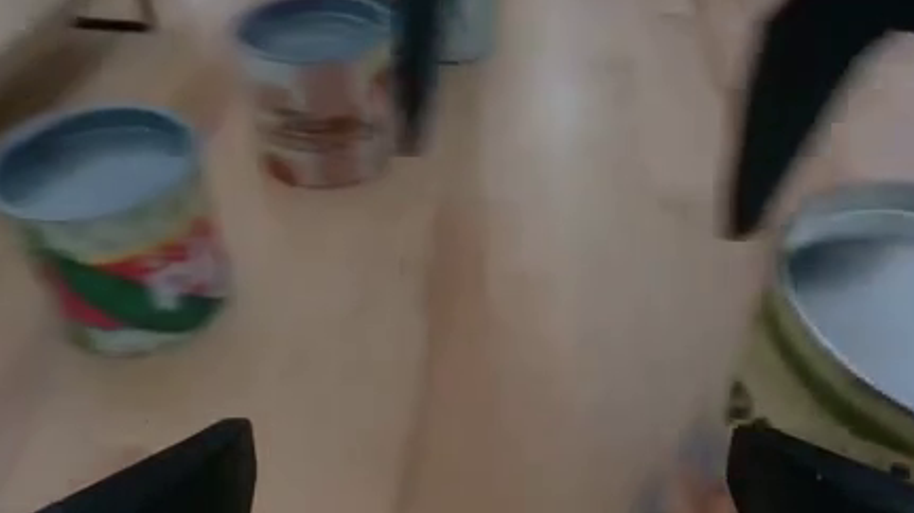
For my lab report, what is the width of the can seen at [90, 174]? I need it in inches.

Around 2.1 inches across.

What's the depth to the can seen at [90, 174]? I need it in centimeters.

The depth is 21.9 centimeters.

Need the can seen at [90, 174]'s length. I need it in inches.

Estimated 3.3 inches.

